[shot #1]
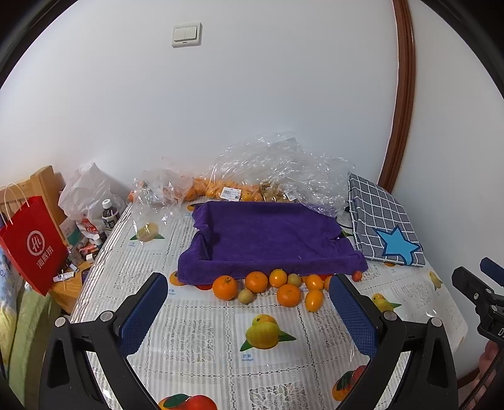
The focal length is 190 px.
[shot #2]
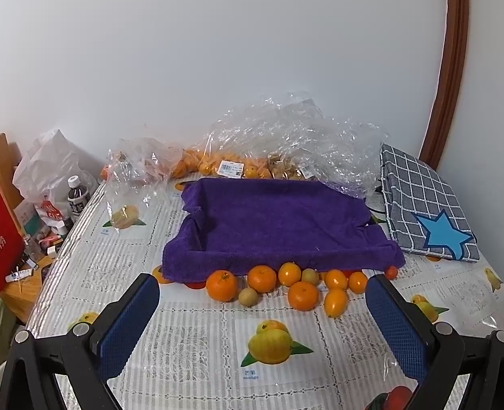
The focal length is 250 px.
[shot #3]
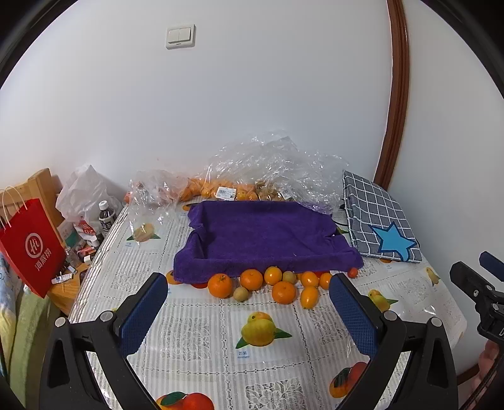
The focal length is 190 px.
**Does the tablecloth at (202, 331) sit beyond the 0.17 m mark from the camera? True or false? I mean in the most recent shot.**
True

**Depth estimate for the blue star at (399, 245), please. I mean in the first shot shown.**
0.412 m, roughly.

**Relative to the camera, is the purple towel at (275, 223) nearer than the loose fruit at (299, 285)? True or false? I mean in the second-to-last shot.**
False

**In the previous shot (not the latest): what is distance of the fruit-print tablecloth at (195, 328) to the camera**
Maybe 0.277 m.

